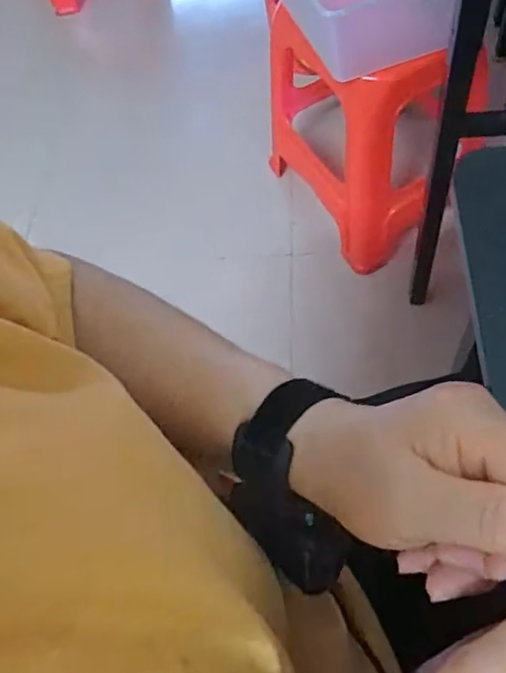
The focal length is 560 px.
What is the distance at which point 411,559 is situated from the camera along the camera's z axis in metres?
0.263

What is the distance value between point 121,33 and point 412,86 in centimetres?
125.4

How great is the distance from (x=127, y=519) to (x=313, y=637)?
15.4cm

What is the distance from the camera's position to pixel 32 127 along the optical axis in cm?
201.3

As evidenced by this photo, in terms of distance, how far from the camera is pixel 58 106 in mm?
1960

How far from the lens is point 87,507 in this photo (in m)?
0.211

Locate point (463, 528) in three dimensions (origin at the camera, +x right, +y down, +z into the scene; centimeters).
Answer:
(7.9, 6.9, 21.5)

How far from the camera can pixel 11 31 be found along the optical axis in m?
1.795

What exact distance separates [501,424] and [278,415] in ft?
0.367

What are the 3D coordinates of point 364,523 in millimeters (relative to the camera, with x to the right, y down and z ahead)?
(47, 74, 243)

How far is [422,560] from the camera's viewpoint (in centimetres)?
26.1

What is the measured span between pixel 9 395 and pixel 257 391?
0.409 ft

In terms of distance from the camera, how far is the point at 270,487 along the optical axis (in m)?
0.302

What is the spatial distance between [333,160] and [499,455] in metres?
1.114

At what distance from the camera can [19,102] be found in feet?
6.458

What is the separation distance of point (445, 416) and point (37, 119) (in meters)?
2.102

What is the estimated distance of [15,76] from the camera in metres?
1.915

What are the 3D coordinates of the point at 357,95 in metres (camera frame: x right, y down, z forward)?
(0.162, -0.379, 0.823)
